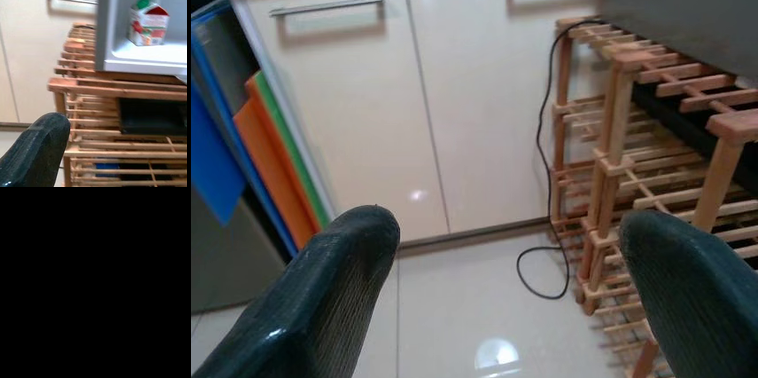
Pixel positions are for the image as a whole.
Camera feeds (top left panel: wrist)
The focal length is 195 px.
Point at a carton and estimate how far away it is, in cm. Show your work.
Location: (148, 20)
Edge pixels: (130, 19), (168, 21)
Size in the image = √((168 - 130)² + (21 - 19)²) = 38 px
True size ≈ 9.1 cm
Distance = focal length · true size / size in the image = 195 · 9.1 / 38 = 46.7 cm
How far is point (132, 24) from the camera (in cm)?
47.0
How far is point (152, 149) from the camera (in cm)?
52.4
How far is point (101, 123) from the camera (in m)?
0.58
